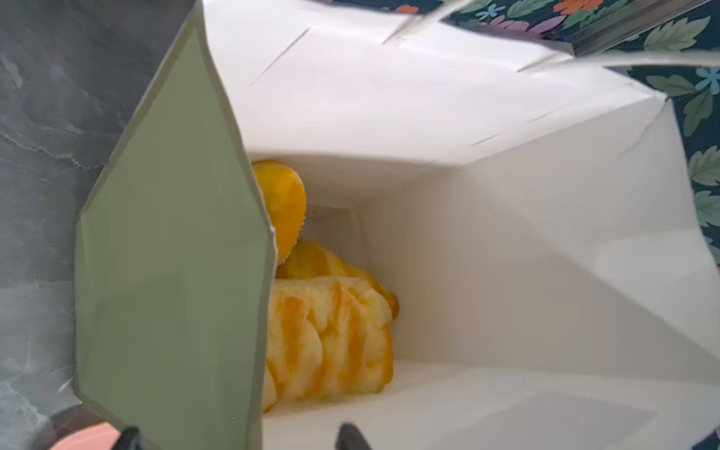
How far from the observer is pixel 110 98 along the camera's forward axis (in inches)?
13.36

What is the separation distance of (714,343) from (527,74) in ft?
0.386

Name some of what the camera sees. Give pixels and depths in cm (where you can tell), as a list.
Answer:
- bag (474, 192)
- ridged croissant (326, 333): 27.0 cm

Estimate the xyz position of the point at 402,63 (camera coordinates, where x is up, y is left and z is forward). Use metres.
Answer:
(0.054, -0.013, 0.175)

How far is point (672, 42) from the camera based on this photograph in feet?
2.480

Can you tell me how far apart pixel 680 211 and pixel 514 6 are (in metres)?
0.511

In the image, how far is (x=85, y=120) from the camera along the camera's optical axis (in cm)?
32.5

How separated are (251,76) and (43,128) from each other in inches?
9.19

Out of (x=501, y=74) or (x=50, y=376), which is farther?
(x=50, y=376)

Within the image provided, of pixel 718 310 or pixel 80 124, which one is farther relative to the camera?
pixel 80 124

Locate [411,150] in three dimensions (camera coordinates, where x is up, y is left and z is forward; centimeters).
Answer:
(3.9, -2.5, 27.5)

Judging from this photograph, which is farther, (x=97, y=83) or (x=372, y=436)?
(x=97, y=83)

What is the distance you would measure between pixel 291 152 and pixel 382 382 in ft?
0.441

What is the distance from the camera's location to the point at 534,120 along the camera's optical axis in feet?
0.806

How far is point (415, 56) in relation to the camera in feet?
0.563

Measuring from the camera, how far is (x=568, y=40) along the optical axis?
81.0cm

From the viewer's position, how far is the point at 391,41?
16.1 cm

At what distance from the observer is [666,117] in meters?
0.232
